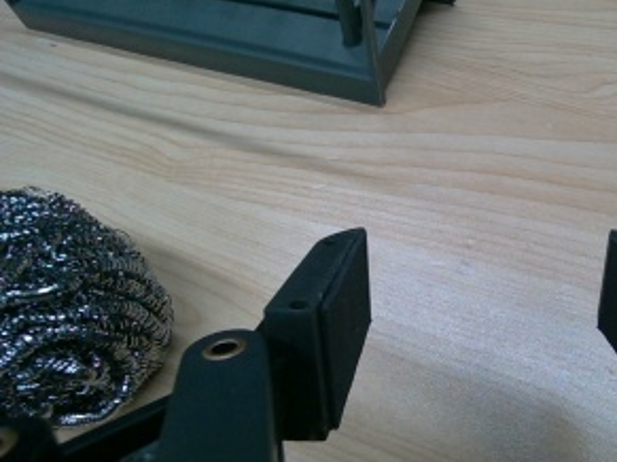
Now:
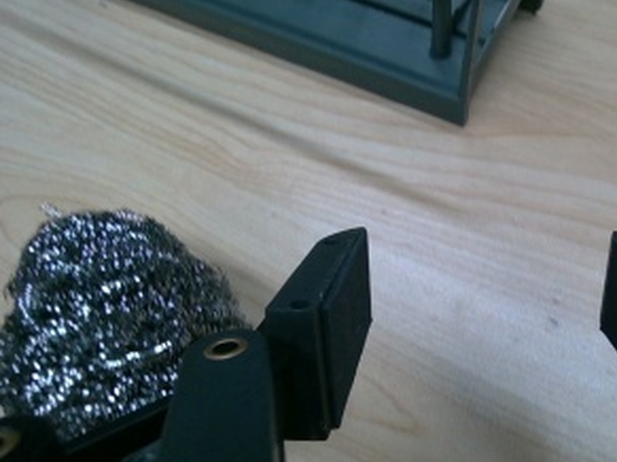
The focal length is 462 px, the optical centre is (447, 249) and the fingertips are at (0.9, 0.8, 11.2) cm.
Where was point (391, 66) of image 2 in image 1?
[308, 60]
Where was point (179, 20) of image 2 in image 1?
[121, 49]
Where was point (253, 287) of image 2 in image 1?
[178, 265]
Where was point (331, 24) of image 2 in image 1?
[254, 31]
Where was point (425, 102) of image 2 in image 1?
[345, 89]
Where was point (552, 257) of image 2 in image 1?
[465, 207]
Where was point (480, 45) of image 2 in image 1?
[383, 28]
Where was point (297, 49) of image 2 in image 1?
[225, 58]
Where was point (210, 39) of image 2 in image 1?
[149, 61]
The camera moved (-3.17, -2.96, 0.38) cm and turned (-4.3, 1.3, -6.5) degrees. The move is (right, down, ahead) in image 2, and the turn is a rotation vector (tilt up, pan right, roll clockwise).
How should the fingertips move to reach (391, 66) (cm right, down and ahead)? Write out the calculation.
Same point in image 1: (308, 60)
Lens distortion: small
With the camera's turn undone = (308, 60) rotated by (4.3, -1.3, 6.5) degrees = (317, 1)
Disparity in x = 317 - 391 = -74 px
Pixels from centre = 317 - 447 = -130 px
Depth = (focal length * move right - pixels from centre * move ahead) / disparity = (462 * (-3.17) - (-130) * 0.38) / (-74) = (-1464.54 - (-49.4)) / (-74) = -1415.14 / (-74) = 19.1 cm
Right of the camera = (x - centre x) * depth / focal length = (391 - 447) * 19.1 / 462 = -2.3 cm
Down from the camera = (y - centre y) * depth / focal length = (66 - 249) * 19.1 / 462 = -7.6 cm
Offset = (right, down, depth) - fingertips = (-2.3, -7.6, 19.1) - (0.9, 0.8, 11.2) = (-3.2, -8.4, 7.9) cm
Between the fingers? no
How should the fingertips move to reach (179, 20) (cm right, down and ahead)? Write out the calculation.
Same point in image 1: (121, 49)
Lens distortion: small
With the camera's turn undone = (121, 49) rotated by (4.3, -1.3, 6.5) degrees = (120, -36)
Disparity in x = 120 - 179 = -59 px
Pixels from centre = 120 - 447 = -327 px
Depth = (focal length * move right - pixels from centre * move ahead) / disparity = (462 * (-3.17) - (-327) * 0.38) / (-59) = (-1464.54 - (-124.26)) / (-59) = -1340.28 / (-59) = 22.7 cm
Right of the camera ≈ -13.4 cm
Down from the camera ≈ -11.4 cm
Offset = (right, down, depth) - fingertips = (-13.4, -11.4, 22.7) - (0.9, 0.8, 11.2) = (-14.3, -12.2, 11.5) cm
Between the fingers? no
